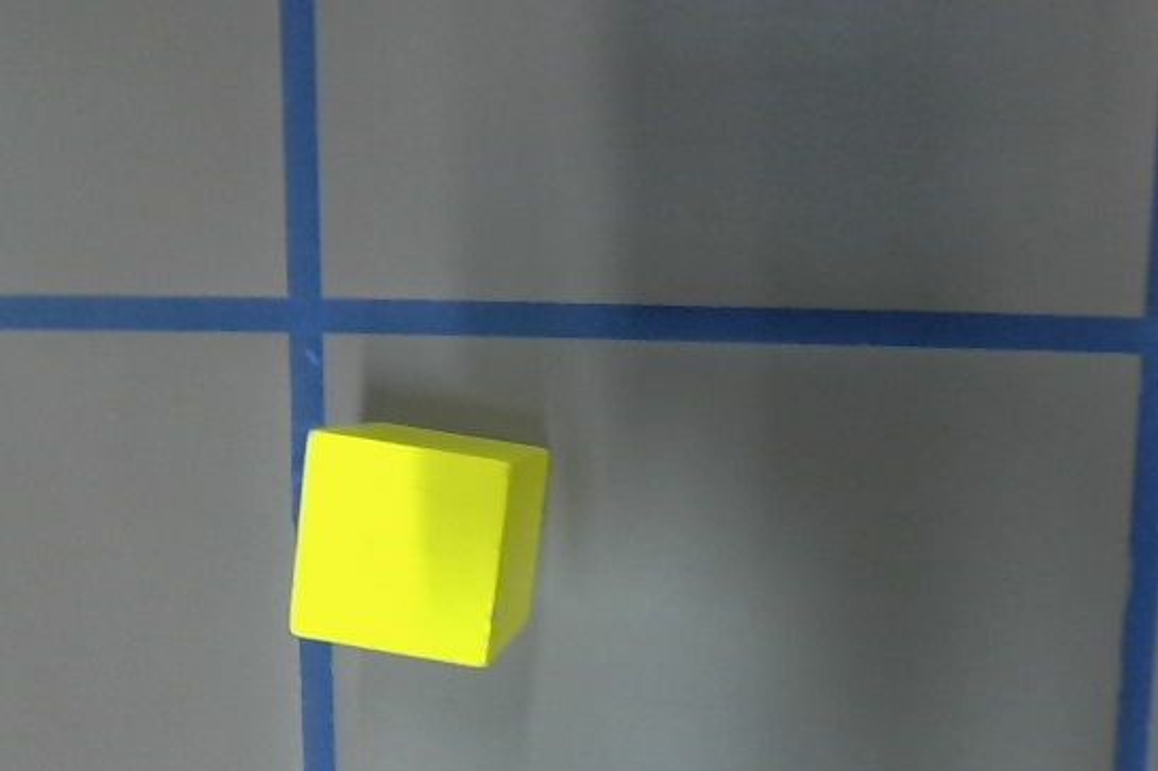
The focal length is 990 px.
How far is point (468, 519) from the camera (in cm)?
23.6
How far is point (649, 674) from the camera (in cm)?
29.0
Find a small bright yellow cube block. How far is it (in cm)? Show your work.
Location: (417, 525)
Edges: (298, 525), (534, 559)
Span in pixels = sqrt((534 - 298)**2 + (559 - 525)**2) = 238 px
Real span ~ 6.2 cm
Distance from the camera = focal length * real span / span in pixels = 990 * 6.2 / 238 = 25.8 cm
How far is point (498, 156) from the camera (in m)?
0.273
